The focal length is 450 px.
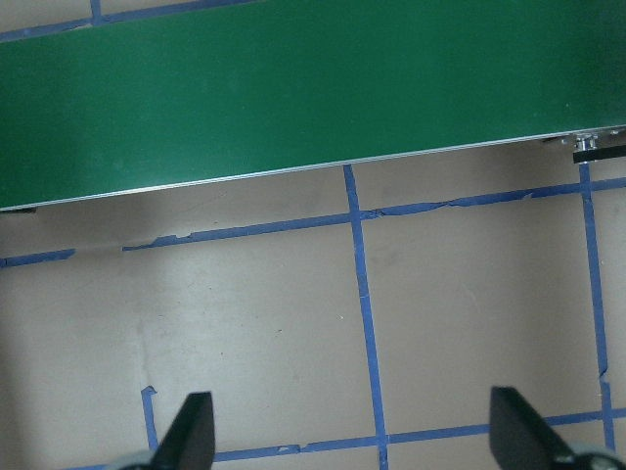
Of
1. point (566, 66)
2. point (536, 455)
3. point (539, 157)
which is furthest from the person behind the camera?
point (539, 157)

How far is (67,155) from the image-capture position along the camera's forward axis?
41.6cm

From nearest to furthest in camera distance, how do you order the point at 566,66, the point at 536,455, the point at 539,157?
1. the point at 536,455
2. the point at 566,66
3. the point at 539,157

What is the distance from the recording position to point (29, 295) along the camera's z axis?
19.61 inches

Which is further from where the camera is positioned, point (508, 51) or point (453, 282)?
point (453, 282)

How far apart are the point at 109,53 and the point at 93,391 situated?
0.355 m

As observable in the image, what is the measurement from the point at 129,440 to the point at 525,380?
0.438m

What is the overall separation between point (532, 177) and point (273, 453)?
40.7 centimetres

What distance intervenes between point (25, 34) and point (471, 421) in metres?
0.638

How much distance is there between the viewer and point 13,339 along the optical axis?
501mm

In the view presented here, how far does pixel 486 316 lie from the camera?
0.482m

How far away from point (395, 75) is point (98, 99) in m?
0.271

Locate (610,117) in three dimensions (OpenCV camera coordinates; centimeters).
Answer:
(25.8, -10.2, 39.6)

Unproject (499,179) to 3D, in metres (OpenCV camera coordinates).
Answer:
(0.191, -0.057, 0.475)

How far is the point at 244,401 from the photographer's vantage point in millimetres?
495

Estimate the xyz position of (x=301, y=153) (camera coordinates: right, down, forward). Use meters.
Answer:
(-0.014, -0.073, 0.406)

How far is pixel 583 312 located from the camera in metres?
0.478

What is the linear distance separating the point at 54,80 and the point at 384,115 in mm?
305

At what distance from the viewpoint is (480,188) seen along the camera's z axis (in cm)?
47.6

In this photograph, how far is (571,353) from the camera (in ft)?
1.576

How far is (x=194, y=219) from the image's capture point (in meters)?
0.488

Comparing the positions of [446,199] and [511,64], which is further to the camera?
[446,199]

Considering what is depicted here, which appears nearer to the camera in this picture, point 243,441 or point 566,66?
point 566,66
